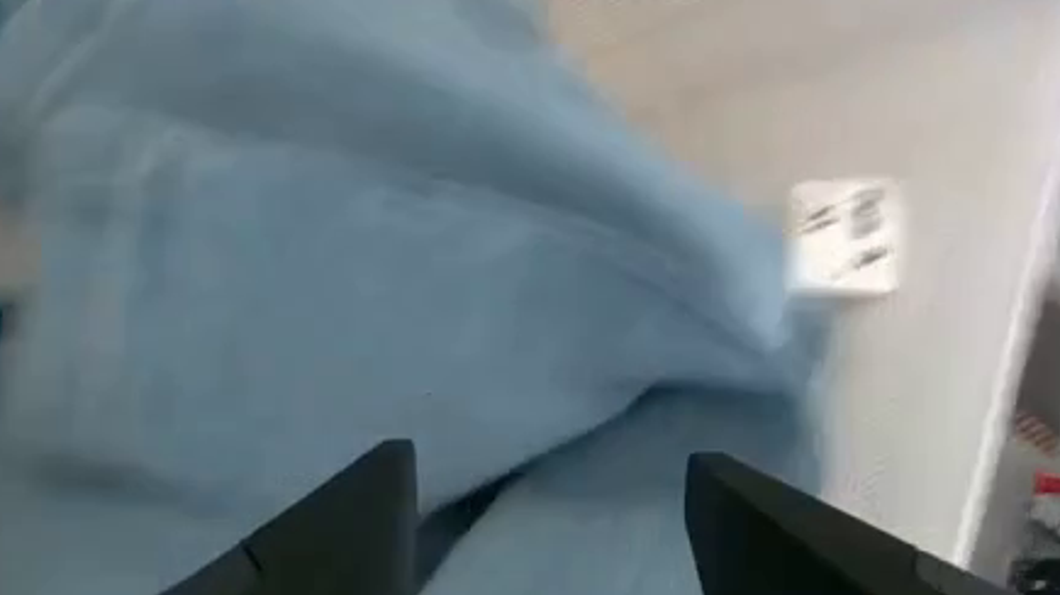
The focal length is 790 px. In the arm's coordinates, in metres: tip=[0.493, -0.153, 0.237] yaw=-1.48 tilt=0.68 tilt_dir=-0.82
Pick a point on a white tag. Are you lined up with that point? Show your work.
White tag: at (846, 210)
Where the gripper would land if lowered straight down: (182, 434)
Error right in the image: about 0.240 m
Error up in the image: about 0.092 m
Image right, in the arm's axes = (cos(yaw), sin(yaw)) = (cos(-1.48), sin(-1.48)) = (0.091, -0.996)
Image up, in the arm's axes = (-sin(yaw), cos(yaw)) = (0.996, 0.091)
Move = error right * image right + error up * image up = 0.240 * (0.091, -0.996) + 0.092 * (0.996, 0.091) = (0.113, -0.231) m
Goal = tip + move = (0.493, -0.153) + (0.113, -0.231) = (0.606, -0.384) m
Distance to move = sqrt(0.113^2 + (-0.231)^2) = 0.257 m
Lined up (within 0.02 m)? 0.257 >= 0.02, so no
